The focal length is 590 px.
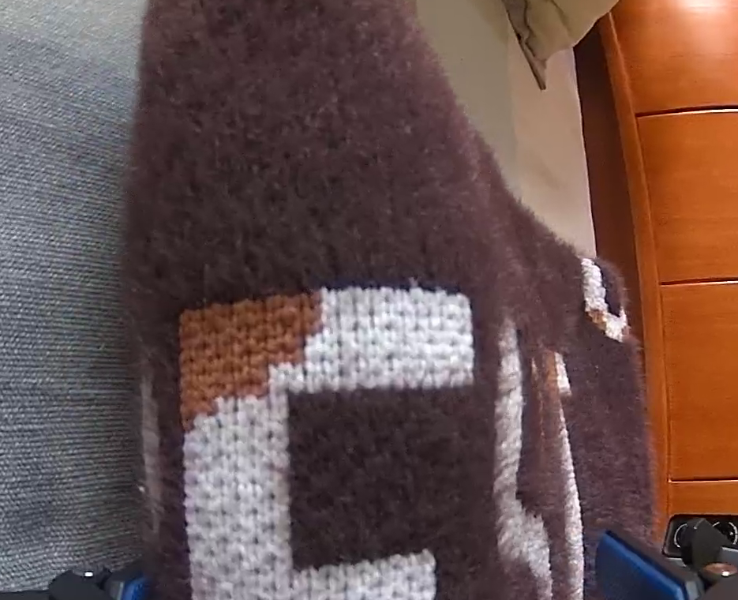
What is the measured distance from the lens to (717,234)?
66.9cm

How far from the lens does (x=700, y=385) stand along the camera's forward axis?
643mm

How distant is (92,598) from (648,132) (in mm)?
831

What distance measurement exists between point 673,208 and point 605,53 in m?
0.27

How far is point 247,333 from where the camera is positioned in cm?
9.8

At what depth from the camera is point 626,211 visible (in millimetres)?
722

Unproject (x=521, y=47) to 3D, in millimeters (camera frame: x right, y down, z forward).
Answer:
(156, -275, 572)

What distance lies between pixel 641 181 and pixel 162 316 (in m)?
0.76

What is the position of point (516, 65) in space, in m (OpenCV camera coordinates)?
(0.151, -0.254, 0.577)

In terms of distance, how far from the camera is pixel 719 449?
617 mm

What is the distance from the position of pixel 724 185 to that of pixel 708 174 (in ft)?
0.09

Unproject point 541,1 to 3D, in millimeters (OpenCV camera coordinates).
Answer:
(163, -303, 512)

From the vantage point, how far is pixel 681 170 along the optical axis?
0.70 m

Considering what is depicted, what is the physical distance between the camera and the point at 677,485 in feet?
2.06

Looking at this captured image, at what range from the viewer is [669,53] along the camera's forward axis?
73.5 centimetres

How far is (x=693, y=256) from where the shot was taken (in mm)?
677
